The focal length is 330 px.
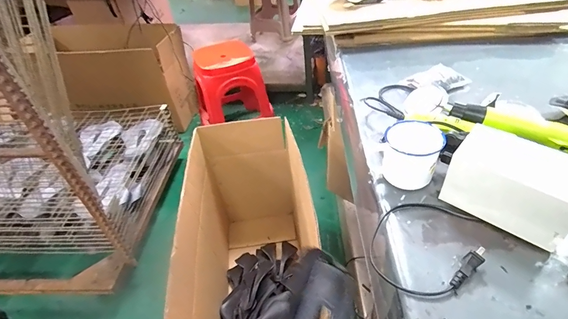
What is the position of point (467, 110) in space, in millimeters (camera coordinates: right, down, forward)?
(331, -88, 579)

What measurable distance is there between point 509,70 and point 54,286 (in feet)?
5.322

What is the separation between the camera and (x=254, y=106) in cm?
229.6

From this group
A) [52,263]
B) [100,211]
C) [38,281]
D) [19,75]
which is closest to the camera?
[19,75]

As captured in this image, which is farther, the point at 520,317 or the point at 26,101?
the point at 26,101

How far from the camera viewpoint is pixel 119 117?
67.16 inches

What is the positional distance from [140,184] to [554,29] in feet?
5.048

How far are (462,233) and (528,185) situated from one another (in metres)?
0.105

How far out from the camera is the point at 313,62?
84.86 inches

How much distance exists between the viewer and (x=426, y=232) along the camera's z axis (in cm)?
46.0

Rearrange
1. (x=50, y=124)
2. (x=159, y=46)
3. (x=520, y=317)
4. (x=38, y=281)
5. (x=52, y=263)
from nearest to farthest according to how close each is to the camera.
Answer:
1. (x=520, y=317)
2. (x=50, y=124)
3. (x=38, y=281)
4. (x=52, y=263)
5. (x=159, y=46)

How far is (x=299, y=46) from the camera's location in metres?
2.474

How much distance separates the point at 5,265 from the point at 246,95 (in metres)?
1.466

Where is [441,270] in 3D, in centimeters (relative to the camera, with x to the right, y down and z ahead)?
(20.6, 14.5, 41.8)

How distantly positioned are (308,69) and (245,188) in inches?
42.48

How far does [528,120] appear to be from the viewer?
1.799ft

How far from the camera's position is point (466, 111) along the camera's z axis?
1.901 ft

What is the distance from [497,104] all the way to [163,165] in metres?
1.444

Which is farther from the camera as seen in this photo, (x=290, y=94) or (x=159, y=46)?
(x=290, y=94)

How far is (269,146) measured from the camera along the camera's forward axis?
50.67 inches

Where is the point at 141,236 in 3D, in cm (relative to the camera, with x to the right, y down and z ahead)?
(-60.0, 32.6, 145.3)

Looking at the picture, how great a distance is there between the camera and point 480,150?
440mm

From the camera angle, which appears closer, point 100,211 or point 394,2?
point 394,2
